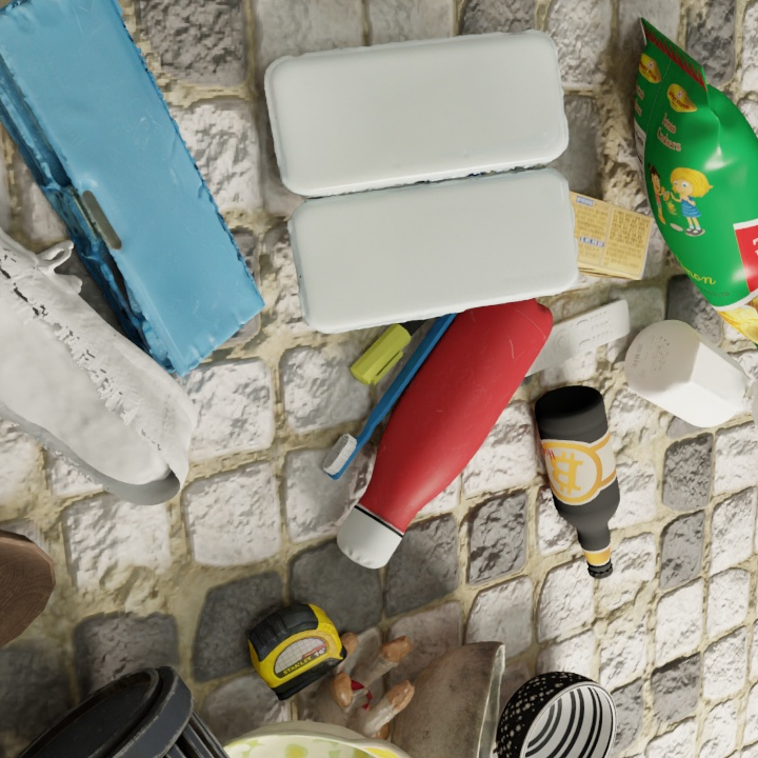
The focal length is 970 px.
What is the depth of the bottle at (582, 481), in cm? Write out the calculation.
Edges: (564, 386), (602, 578)
Real size across the view ~ 17.3 cm
Size in pixels = sqrt((602 - 564)**2 + (578 - 386)**2) = 196 px
Depth = focal length * real size / size in pixels = 970 * 17.3 / 196 = 85.6 cm
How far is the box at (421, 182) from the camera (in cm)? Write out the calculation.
Edges: (280, 178), (569, 132)
Real size across the view ~ 20.1 cm
Size in pixels = sqrt((569 - 280)**2 + (178 - 132)**2) = 293 px
Depth = focal length * real size / size in pixels = 970 * 20.1 / 293 = 66.5 cm
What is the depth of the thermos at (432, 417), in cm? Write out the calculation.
Edges: (527, 300), (352, 561)
Real size across the view ~ 24.0 cm
Size in pixels = sqrt((527 - 352)**2 + (561 - 300)**2) = 314 px
Depth = focal length * real size / size in pixels = 970 * 24.0 / 314 = 74.1 cm
